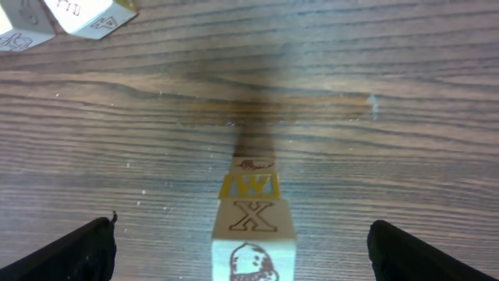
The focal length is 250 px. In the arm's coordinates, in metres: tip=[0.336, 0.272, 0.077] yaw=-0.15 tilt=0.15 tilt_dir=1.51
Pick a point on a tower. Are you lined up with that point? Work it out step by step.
Tower: at (251, 215)
Where the gripper would land: (246, 232)
Offset right in the picture ~ 0.002 m
Offset up in the picture ~ 0.001 m
Picture right, in the arm's axes = (cos(yaw), sin(yaw)) = (cos(-0.15), sin(-0.15)) = (0.989, -0.149)
Picture up, in the arm's axes = (-sin(yaw), cos(yaw)) = (0.149, 0.989)
Move = offset right * picture right + offset up * picture up = 0.002 * (0.989, -0.149) + 0.001 * (0.149, 0.989) = (0.002, 0.001) m
Goal = tip + move = (0.336, 0.272) + (0.002, 0.001) = (0.338, 0.273) m
Length of the move = sqrt(0.002**2 + 0.001**2) = 0.002 m
Lined up (within 0.02 m)? 0.002 < 0.02, so yes
